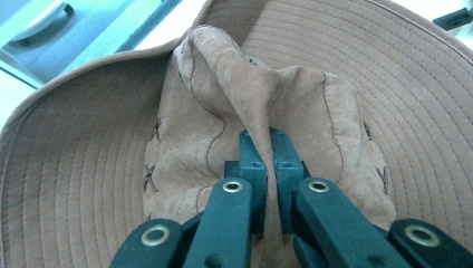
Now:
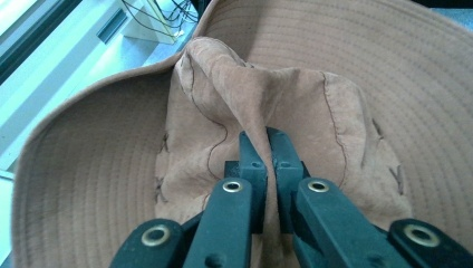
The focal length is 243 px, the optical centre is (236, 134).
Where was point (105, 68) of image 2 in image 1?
out of view
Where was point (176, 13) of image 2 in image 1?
out of view
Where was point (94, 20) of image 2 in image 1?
out of view
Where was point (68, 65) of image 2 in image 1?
out of view
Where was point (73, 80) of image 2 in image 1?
out of view
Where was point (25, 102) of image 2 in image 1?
out of view
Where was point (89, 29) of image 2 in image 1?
out of view
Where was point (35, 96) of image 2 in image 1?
out of view
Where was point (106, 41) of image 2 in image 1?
out of view
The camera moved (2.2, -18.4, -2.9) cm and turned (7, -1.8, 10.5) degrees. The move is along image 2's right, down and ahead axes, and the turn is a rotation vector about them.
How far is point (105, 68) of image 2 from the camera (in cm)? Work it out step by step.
Match in image 1: out of view, so can't triangulate
Depth ≈ 177.8 cm
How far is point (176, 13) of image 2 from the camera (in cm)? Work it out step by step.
Match in image 1: out of view, so can't triangulate
Depth ≈ 168.1 cm
